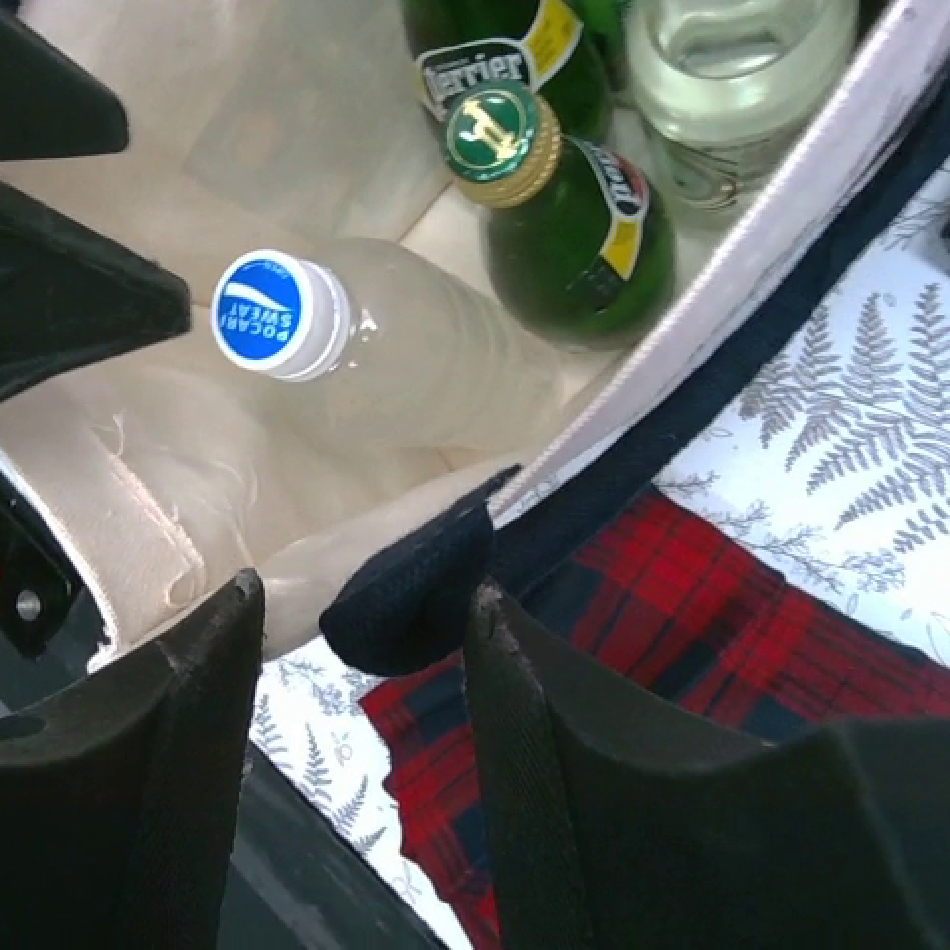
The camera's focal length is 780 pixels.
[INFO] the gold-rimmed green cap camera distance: 0.183 m
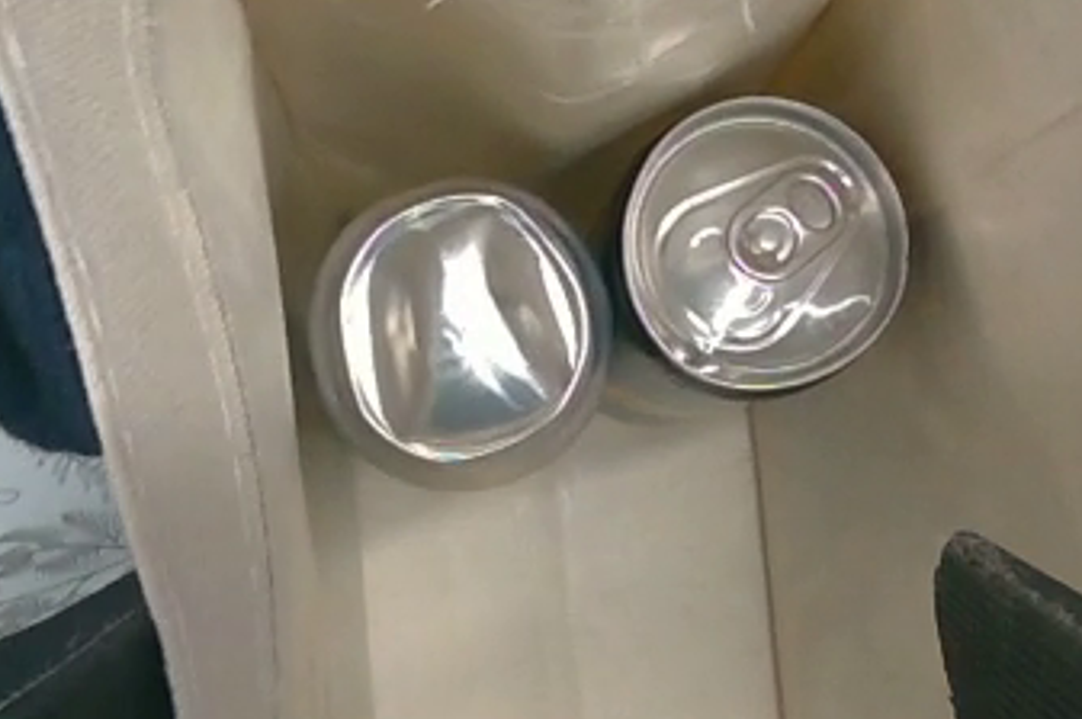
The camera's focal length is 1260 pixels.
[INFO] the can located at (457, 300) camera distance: 0.222 m
